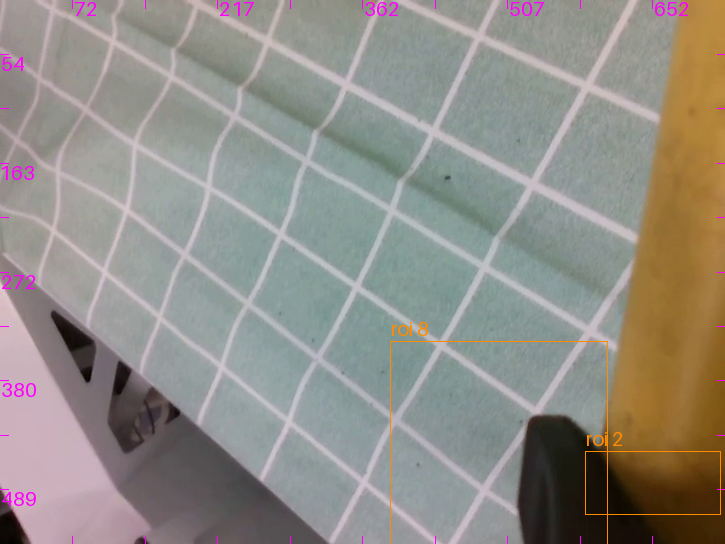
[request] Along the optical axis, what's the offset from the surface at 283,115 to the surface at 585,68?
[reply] -6.3 centimeters
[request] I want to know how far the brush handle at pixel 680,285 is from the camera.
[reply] 8.5 centimeters
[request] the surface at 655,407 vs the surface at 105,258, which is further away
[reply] The surface at 105,258
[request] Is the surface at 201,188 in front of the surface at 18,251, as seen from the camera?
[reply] Yes
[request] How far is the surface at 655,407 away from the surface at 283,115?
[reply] 25.7 centimeters
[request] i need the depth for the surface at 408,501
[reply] 30.6 centimeters
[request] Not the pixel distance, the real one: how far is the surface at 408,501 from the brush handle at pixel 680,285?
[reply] 24.2 centimeters
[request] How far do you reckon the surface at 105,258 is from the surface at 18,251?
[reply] 7.4 centimeters
